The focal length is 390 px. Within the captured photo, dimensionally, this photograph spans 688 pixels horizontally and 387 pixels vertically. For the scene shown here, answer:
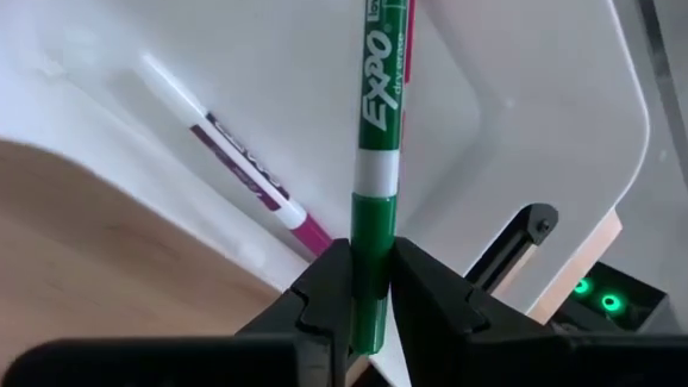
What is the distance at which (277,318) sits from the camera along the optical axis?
6.4 cm

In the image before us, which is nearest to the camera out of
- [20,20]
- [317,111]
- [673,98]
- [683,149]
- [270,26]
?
[20,20]

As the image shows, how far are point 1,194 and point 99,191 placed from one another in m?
0.03

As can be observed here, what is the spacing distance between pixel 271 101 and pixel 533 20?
0.11 m

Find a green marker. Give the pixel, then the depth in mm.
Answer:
(374,151), 88 mm

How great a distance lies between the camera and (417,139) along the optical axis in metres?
0.20

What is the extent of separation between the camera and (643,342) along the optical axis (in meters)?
0.04

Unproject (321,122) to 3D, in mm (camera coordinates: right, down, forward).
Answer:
(-10, -32, 172)

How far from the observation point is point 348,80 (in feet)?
0.56

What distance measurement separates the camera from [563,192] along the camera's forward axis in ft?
0.58

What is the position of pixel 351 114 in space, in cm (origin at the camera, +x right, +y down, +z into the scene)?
(0.3, -3.6, 17.7)

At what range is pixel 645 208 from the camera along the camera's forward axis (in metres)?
2.26

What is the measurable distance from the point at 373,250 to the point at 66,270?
131 millimetres

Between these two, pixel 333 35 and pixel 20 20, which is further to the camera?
pixel 333 35

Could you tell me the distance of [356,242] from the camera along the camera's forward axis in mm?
94

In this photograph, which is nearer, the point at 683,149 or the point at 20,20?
the point at 20,20

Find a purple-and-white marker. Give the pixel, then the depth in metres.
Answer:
(248, 169), 0.166 metres

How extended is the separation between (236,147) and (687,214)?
3297mm

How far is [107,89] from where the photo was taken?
133 millimetres
